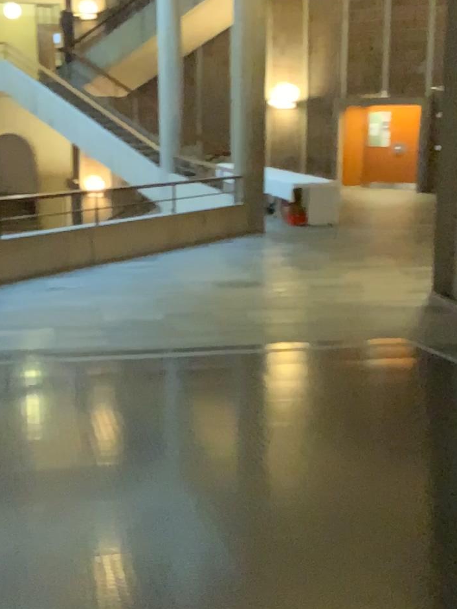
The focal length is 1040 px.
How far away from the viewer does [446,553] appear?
3.58 metres

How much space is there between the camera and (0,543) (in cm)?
386

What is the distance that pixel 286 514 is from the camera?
156 inches

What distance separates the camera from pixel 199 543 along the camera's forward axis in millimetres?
3760
